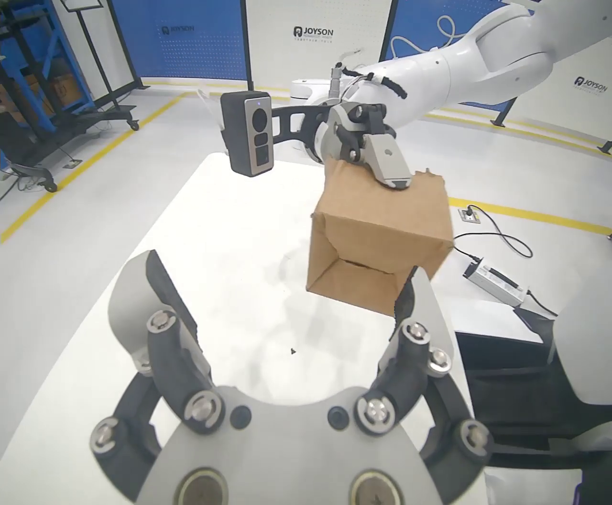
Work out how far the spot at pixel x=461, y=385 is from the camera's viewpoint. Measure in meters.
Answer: 0.320 meters.
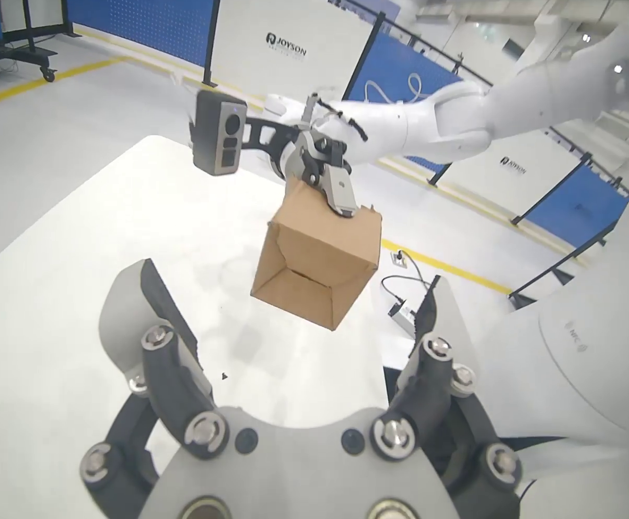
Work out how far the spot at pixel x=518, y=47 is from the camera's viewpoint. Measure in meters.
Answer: 4.056 meters.
